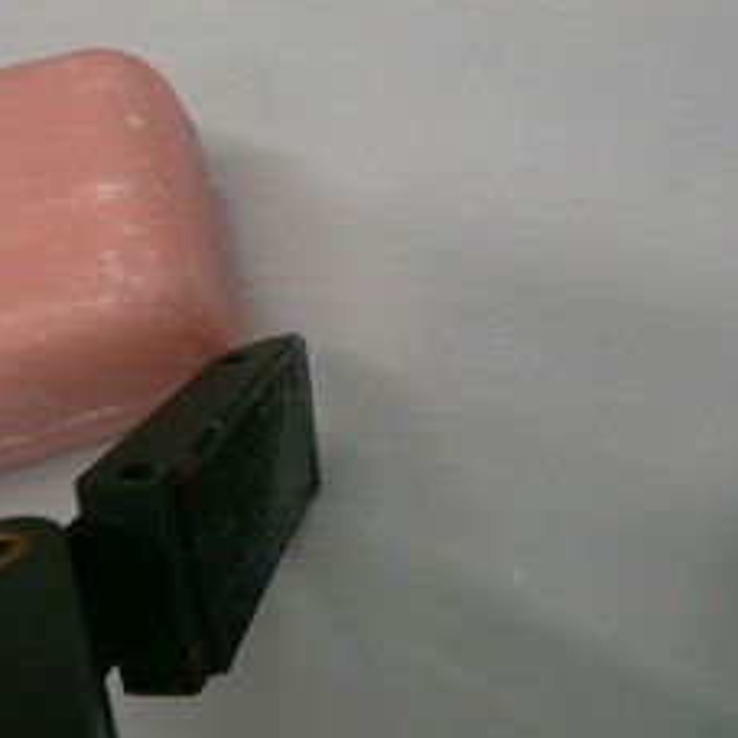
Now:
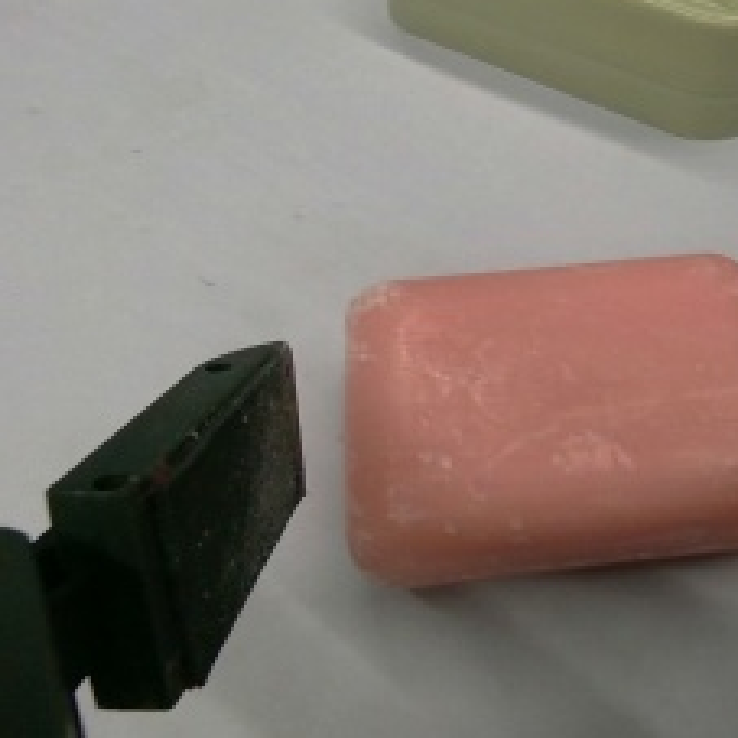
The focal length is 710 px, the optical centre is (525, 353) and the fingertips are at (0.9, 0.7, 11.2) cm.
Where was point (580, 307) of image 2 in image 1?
out of view
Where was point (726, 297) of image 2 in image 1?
[85, 93]
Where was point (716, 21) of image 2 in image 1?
out of view
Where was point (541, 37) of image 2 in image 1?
out of view
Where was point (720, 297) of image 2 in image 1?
[76, 94]
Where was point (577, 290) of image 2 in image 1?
out of view
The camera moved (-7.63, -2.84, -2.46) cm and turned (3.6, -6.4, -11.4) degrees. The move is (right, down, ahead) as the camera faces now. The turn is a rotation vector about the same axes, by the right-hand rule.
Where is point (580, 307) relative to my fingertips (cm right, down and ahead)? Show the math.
Match in image 1: out of view, so can't triangulate
Depth by eye ≈ 12.5 cm
Right of the camera = (x - centre x) × depth / focal length = (580 - 525) × 12.5 / 710 = 1.0 cm
Down from the camera = (y - centre y) × depth / focal length = (307 - 353) × 12.5 / 710 = -0.8 cm
Offset = (right, down, depth) - fingertips = (1.0, -0.8, 12.5) - (0.9, 0.7, 11.2) = (0.1, -1.5, 1.3) cm
Would the fingertips close on that exact spot? no
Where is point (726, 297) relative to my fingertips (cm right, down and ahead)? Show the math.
Match in image 1: (85, 93)
Lens distortion: small
Corrected for the turn = (85, 93) rotated by (-3.6, 6.4, 11.4) degrees = (246, 88)
Shift in x = 246 - 726 = -480 px
Pixels from centre = 246 - 525 = -279 px
Depth = (focal length × move right - pixels from centre × move ahead) / shift = (710 × (-7.63) - (-279) × (-2.46)) / (-480) = (-5417.3 - 686.34) / (-480) = -6103.64 / (-480) = 12.7 cm
Right of the camera = (x - centre x) × depth / focal length = (726 - 525) × 12.7 / 710 = 3.6 cm
Down from the camera = (y - centre y) × depth / focal length = (297 - 353) × 12.7 / 710 = -1.0 cm
Offset = (right, down, depth) - fingertips = (3.6, -1.0, 12.7) - (0.9, 0.7, 11.2) = (2.7, -1.7, 1.5) cm
Would the fingertips close on that exact spot? no
